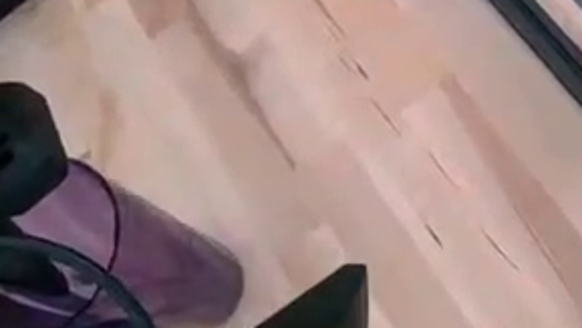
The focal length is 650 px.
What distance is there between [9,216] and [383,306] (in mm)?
230

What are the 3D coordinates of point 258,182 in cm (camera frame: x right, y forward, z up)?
(-2.1, 49.0, -1.3)

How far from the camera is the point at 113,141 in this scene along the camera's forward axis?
55.7 centimetres

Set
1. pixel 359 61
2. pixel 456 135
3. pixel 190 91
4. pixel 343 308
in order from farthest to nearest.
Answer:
pixel 190 91, pixel 359 61, pixel 456 135, pixel 343 308

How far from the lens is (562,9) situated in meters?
0.413

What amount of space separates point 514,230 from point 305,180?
0.153 m

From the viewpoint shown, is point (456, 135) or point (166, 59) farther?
point (166, 59)

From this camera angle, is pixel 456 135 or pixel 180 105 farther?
pixel 180 105

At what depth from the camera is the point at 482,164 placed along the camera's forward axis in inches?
16.53

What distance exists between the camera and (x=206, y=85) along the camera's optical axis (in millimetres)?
533

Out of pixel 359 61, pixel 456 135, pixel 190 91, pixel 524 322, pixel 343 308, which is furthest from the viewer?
pixel 190 91

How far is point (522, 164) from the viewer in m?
0.408

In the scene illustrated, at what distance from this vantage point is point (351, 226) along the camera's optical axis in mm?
449

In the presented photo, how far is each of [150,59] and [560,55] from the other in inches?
12.97

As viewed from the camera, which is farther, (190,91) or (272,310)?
(190,91)

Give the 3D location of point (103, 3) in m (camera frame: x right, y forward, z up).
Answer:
(-0.156, 0.604, 0.138)

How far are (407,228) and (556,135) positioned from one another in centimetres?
11.6

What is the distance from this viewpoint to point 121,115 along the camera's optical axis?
560 millimetres

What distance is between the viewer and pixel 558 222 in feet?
1.273

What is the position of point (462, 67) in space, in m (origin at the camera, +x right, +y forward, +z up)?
(0.120, 0.445, 0.068)

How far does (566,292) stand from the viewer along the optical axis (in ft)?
1.229

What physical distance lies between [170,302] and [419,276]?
6.10 inches

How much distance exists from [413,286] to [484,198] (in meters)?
0.074
